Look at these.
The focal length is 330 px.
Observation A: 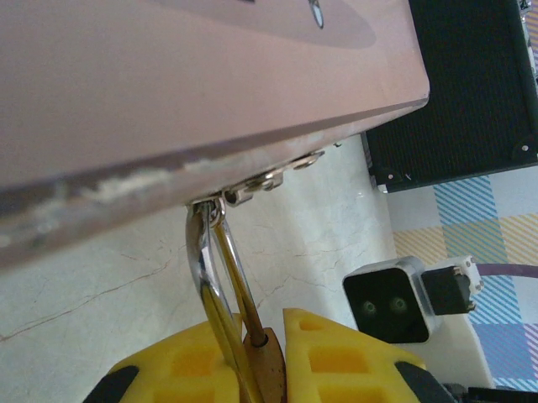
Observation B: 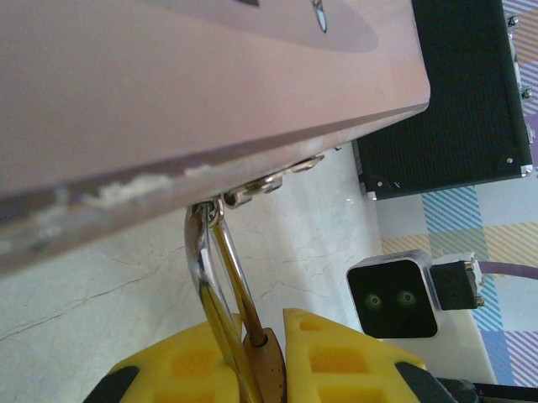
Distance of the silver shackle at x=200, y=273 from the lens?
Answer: 6.2 cm
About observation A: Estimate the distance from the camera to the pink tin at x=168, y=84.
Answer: 4.0 cm
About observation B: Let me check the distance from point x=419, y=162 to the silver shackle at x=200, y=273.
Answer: 46.3 cm
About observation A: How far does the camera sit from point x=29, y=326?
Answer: 9.4 cm
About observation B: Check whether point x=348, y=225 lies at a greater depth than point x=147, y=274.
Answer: Yes
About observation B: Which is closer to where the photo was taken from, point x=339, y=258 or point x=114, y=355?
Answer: Point x=114, y=355
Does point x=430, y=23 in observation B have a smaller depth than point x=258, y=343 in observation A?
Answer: No
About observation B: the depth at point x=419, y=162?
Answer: 45.8 cm
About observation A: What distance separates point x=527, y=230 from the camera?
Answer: 53.5 cm
